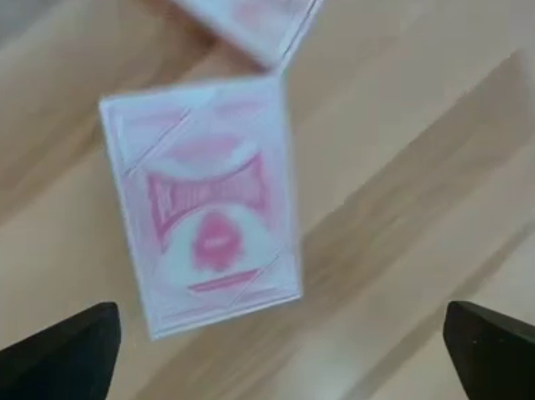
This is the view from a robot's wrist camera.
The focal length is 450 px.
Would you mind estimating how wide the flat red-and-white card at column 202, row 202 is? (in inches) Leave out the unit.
2.6
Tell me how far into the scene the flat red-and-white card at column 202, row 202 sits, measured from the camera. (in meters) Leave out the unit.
0.165
